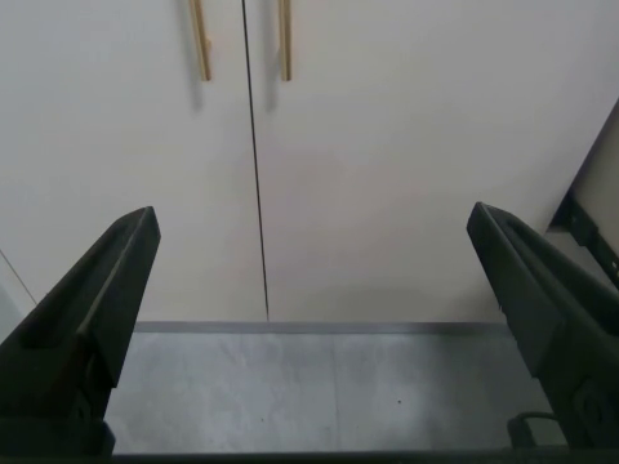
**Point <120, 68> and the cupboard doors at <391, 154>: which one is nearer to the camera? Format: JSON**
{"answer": "point <120, 68>"}

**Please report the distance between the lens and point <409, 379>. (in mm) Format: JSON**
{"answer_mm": 762}

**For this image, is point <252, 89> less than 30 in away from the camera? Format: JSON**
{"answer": true}

